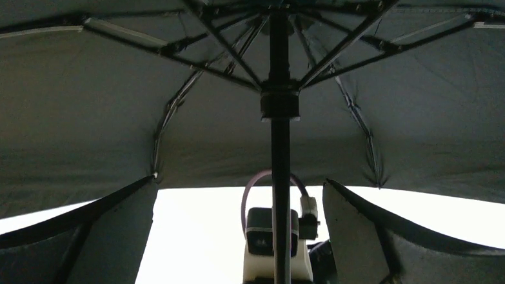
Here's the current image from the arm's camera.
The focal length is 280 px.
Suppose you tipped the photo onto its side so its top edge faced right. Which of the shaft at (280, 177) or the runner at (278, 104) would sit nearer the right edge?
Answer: the runner
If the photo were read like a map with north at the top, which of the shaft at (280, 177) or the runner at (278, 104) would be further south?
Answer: the shaft
